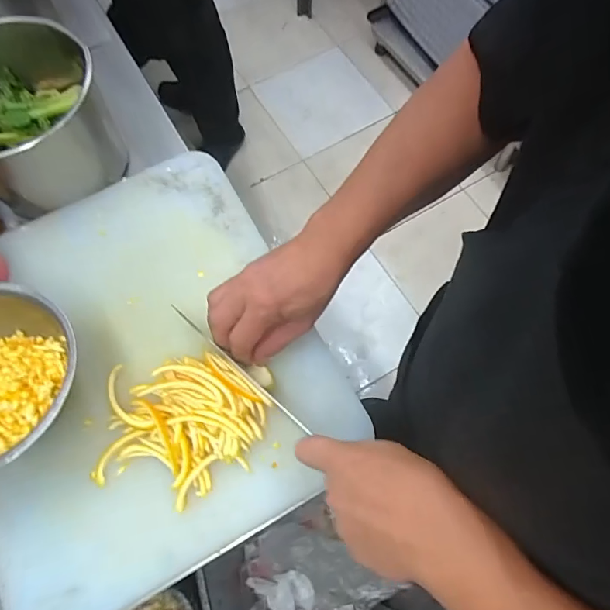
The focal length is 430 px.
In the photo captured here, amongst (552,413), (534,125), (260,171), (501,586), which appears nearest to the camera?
(501,586)

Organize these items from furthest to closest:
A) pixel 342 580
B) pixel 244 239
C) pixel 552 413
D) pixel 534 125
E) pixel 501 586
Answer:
pixel 342 580, pixel 244 239, pixel 552 413, pixel 534 125, pixel 501 586

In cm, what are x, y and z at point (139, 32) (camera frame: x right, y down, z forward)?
(-46.1, -75.0, 128.7)

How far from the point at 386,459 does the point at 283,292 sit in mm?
154

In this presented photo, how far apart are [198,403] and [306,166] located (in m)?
1.377

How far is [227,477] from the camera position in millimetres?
376

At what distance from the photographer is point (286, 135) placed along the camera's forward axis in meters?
1.689

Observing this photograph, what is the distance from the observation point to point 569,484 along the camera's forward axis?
0.324 metres

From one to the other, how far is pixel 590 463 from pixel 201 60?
1.491m

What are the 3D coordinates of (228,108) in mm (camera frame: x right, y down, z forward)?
(-252, -641, 1497)

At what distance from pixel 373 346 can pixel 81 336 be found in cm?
99.9

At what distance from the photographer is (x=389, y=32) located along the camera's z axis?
1785 mm

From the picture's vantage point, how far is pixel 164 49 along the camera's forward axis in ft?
4.378

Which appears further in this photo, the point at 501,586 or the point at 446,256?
the point at 446,256

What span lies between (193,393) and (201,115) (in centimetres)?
132.4

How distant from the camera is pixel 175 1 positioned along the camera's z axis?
1294 millimetres

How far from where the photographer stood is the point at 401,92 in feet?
5.984

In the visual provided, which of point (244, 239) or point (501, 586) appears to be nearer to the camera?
point (501, 586)

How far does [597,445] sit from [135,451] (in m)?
0.390

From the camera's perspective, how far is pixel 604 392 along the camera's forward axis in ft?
1.127

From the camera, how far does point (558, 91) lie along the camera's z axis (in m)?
0.296

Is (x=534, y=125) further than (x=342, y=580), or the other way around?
(x=342, y=580)

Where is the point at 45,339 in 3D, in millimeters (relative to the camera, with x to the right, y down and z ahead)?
(-246, 34, 416)
